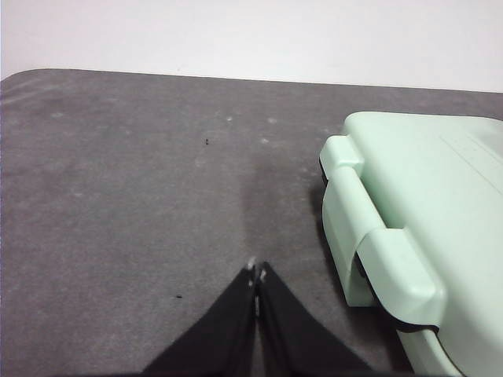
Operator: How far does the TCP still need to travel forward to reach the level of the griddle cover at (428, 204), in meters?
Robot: Estimated 0.094 m.
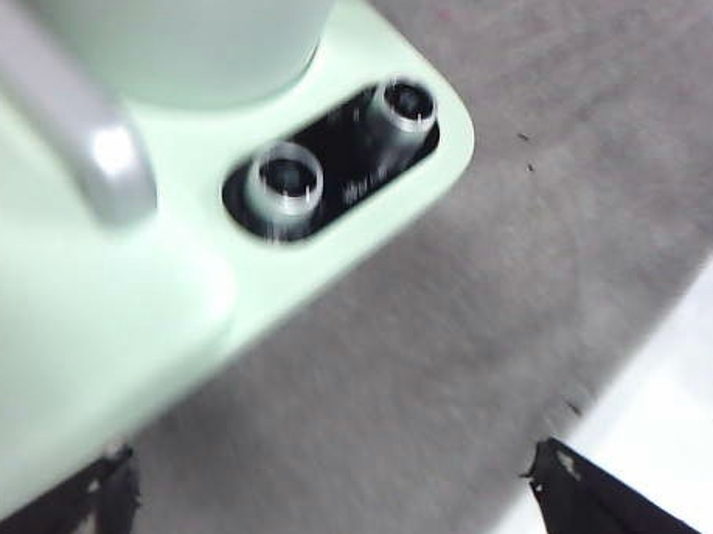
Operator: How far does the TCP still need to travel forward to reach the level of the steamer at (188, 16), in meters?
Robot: Estimated 0.192 m.
